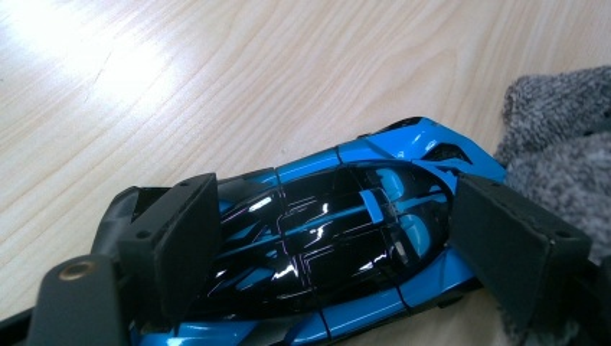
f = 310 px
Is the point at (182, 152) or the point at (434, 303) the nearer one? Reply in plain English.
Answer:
the point at (434, 303)
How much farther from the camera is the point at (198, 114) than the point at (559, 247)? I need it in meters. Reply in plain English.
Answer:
Around 0.107 metres, I think.
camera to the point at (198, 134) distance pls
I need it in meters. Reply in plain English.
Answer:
Roughly 0.158 metres.
